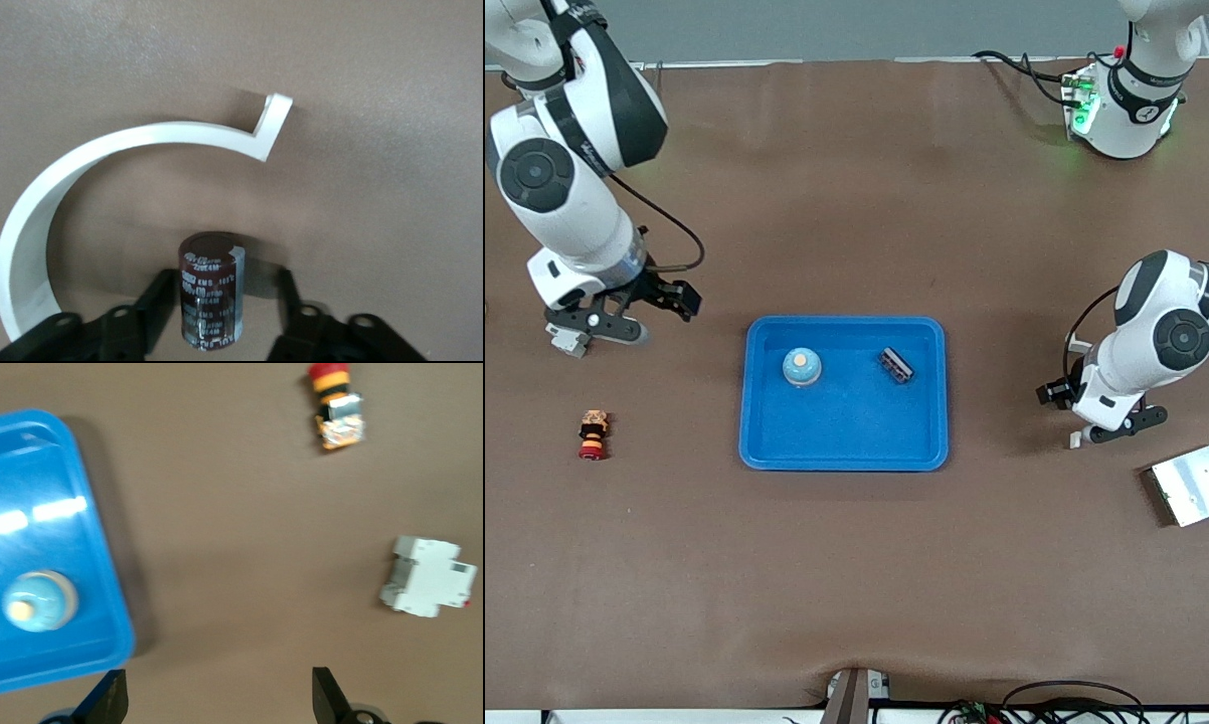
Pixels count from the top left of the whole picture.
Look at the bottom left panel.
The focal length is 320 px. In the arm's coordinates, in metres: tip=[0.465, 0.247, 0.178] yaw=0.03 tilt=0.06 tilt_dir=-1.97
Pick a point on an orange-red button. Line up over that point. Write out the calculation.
Orange-red button: at (336, 411)
Going straight down, the gripper lands at: (233, 583)
Error right in the picture ≈ 0.099 m
Error up in the picture ≈ 0.169 m
Picture right, in the arm's axes = (cos(yaw), sin(yaw)) = (cos(0.03), sin(0.03)) = (1.000, 0.030)
Picture up, in the arm's axes = (-sin(yaw), cos(yaw)) = (-0.030, 1.000)
Move = error right × picture right + error up × picture up = 0.099 × (1.000, 0.030) + 0.169 × (-0.030, 1.000) = (0.094, 0.172) m
Target = tip + move = (0.465, 0.247) + (0.094, 0.172) = (0.559, 0.419) m
Length of the move = √(0.094² + 0.172²) = 0.196 m
Lined up before the move (within 0.02 m)? 0.196 ≥ 0.02, so no
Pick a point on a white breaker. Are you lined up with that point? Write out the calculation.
White breaker: at (426, 575)
Going straight down, the gripper lands at: (233, 583)
Error right in the picture ≈ 0.193 m
Error up in the picture ≈ 0.014 m
Picture right, in the arm's axes = (cos(yaw), sin(yaw)) = (cos(0.03), sin(0.03)) = (1.000, 0.030)
Picture up, in the arm's axes = (-sin(yaw), cos(yaw)) = (-0.030, 1.000)
Move = error right × picture right + error up × picture up = 0.193 × (1.000, 0.030) + 0.014 × (-0.030, 1.000) = (0.193, 0.020) m
Target = tip + move = (0.465, 0.247) + (0.193, 0.020) = (0.658, 0.267) m
Length of the move = √(0.193² + 0.020²) = 0.194 m
Lined up (within 0.02 m)? 0.194 ≥ 0.02, so no
